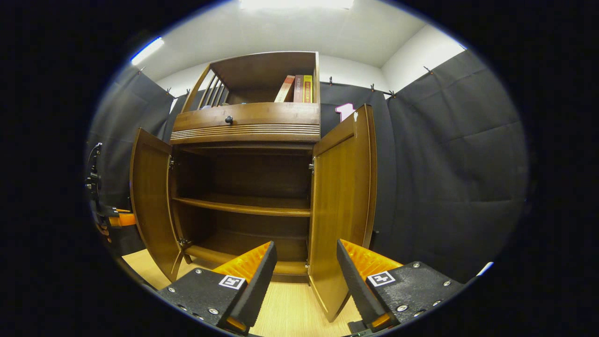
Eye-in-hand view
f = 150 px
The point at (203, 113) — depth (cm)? about 43.0 centimeters
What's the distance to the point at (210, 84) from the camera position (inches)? about 23.6 inches
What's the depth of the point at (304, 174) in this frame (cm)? about 79.7 centimeters
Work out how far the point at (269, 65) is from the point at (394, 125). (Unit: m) about 1.032 meters
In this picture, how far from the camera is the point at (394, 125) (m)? about 0.991 meters
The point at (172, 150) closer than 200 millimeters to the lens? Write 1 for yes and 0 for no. 0
